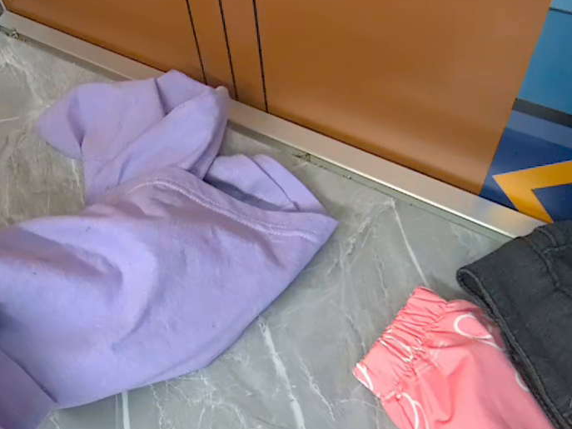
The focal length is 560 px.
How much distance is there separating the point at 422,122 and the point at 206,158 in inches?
6.69

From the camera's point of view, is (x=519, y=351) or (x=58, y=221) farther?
(x=58, y=221)

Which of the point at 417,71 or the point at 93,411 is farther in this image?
the point at 417,71

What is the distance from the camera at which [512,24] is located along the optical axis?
15.30 inches

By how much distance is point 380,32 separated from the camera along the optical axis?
43.9 cm

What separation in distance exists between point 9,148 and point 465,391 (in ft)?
1.535

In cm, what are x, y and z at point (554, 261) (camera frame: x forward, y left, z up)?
(42.6, -17.5, -3.5)

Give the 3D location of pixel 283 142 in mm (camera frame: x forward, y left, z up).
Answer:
(527, 8, 57)

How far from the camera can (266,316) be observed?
0.435m

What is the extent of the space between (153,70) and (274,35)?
16.8 centimetres

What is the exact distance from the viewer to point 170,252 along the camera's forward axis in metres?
0.415

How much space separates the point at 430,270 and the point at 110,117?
1.007 feet

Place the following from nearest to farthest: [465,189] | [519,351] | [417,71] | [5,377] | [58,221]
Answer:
[5,377] → [519,351] → [58,221] → [417,71] → [465,189]

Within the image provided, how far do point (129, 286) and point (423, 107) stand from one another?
0.837 feet

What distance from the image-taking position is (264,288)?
1.371ft

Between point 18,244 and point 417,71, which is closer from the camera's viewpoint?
point 18,244

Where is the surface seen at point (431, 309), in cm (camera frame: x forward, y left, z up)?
(40.9, -9.5, -6.4)

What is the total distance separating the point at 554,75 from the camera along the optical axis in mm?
399

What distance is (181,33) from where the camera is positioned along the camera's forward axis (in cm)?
55.8

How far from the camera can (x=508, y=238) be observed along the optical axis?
467 millimetres

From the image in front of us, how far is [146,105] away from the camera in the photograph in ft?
1.672

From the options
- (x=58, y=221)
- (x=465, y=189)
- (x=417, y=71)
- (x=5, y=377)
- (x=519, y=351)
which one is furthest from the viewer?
(x=465, y=189)

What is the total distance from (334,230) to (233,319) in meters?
0.109
